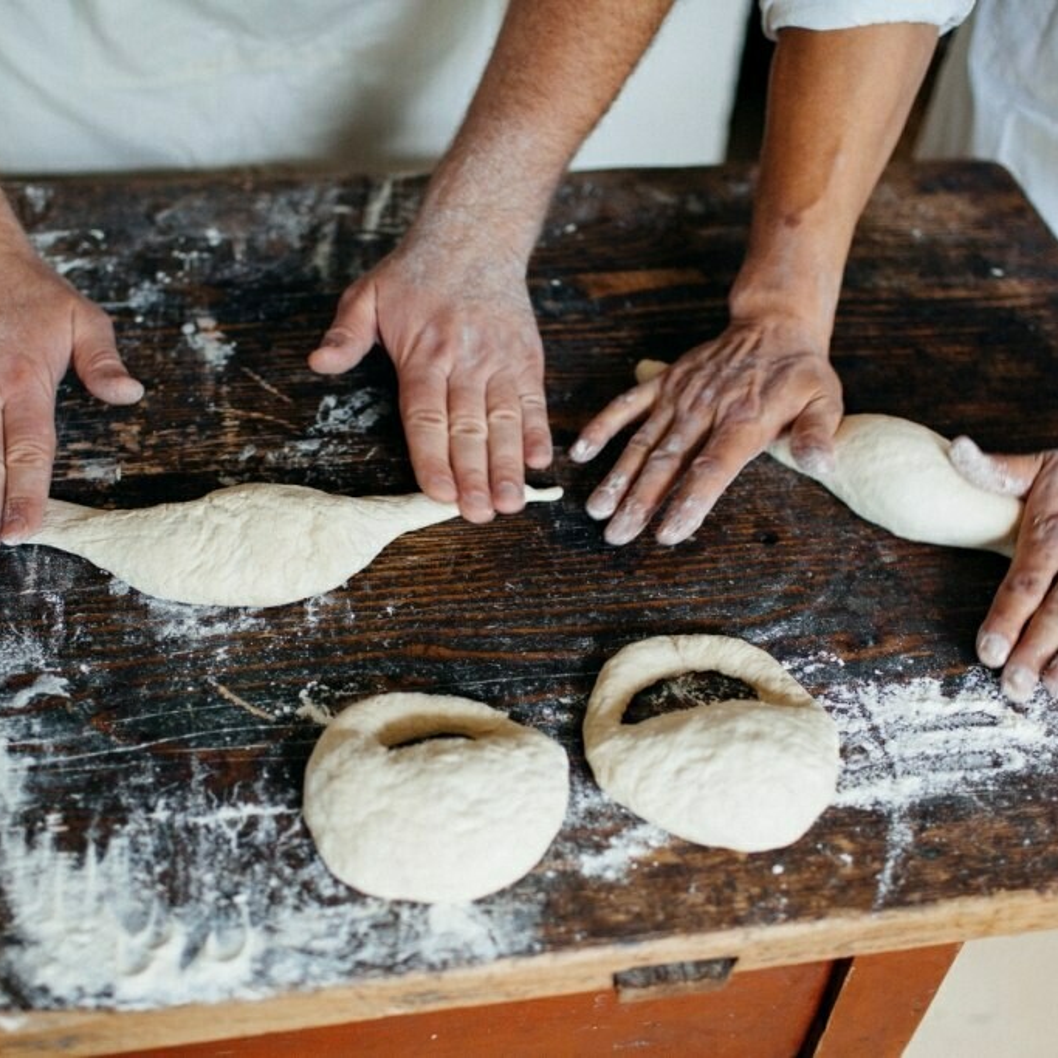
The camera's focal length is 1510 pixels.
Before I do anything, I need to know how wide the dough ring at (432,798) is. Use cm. 12.8
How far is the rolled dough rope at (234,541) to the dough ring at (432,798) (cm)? 19.1
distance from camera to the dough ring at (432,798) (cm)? 74.3
